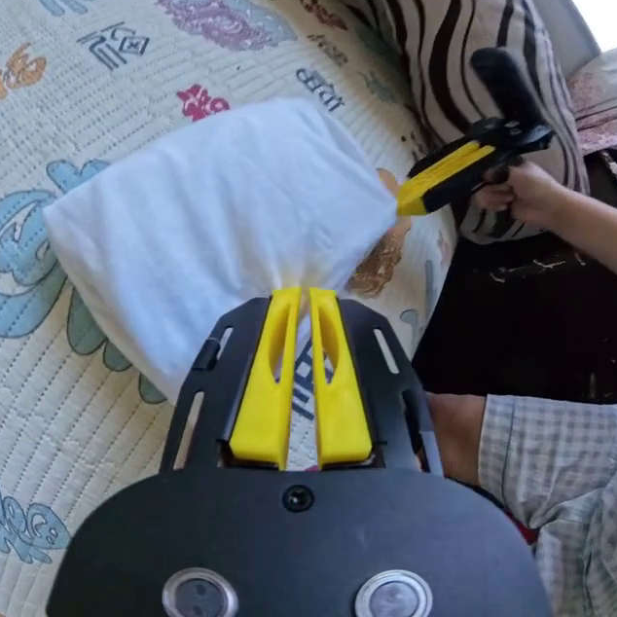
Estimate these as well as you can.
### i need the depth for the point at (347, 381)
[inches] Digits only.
3.2

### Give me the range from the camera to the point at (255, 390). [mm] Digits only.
78

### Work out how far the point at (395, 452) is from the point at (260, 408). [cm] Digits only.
3.8

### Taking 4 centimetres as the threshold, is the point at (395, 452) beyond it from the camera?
yes

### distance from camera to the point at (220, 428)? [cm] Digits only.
6.7

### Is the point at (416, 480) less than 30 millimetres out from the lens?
no

